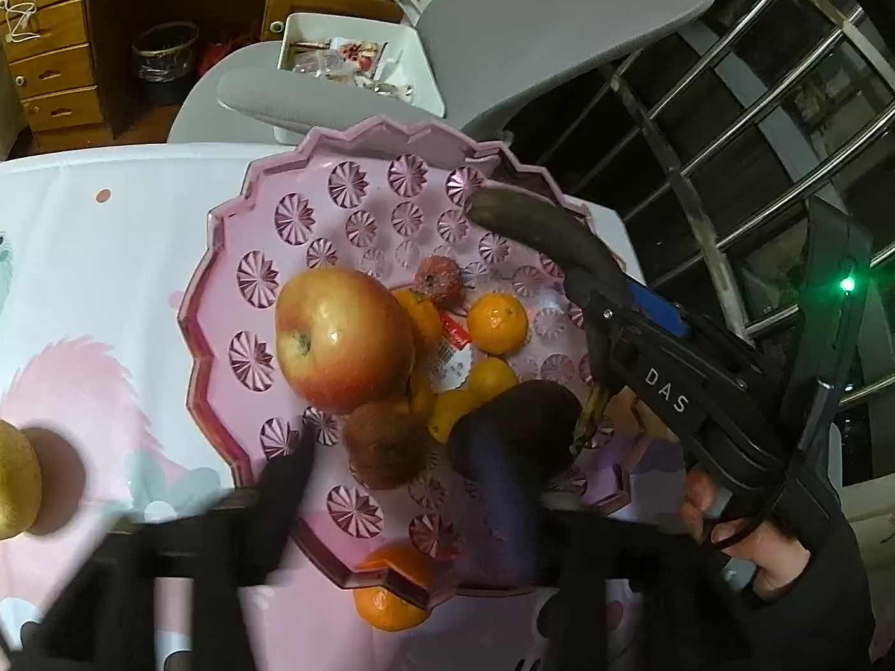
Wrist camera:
**Question:** Looking from the camera, where would a wedge on the red apple stop it from drifting sideways into the dark round fruit at (529, 411), right or left?
**Answer:** right

**Question:** If the red apple and the dark round fruit at (529, 411) were both pushed rightward across the camera's view, which of the red apple or the dark round fruit at (529, 411) would be in the lead?
**Answer:** the dark round fruit

**Question:** Turn the image a quarter turn counterclockwise. Which of the dark round fruit at (529, 411) or the banana would then be further left?
**Answer:** the banana

